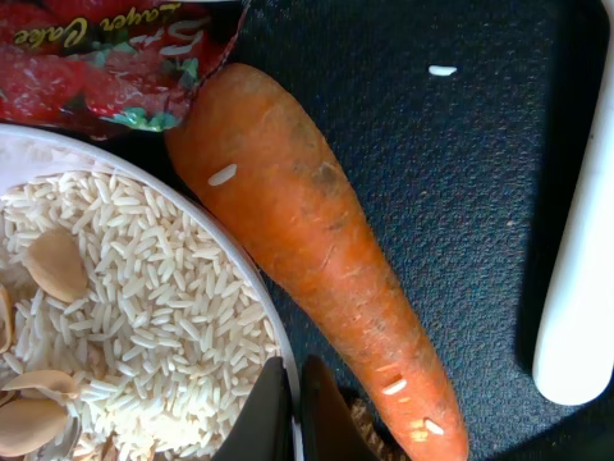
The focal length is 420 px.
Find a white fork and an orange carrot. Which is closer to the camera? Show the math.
White fork: pixel (578, 331), depth ≈ 11.7 cm
Orange carrot: pixel (283, 202), depth ≈ 9.1 cm
Depths: 9.1 < 11.7
Answer: orange carrot
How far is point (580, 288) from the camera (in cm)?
11.5
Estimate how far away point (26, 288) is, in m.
0.112
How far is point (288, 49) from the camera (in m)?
0.110
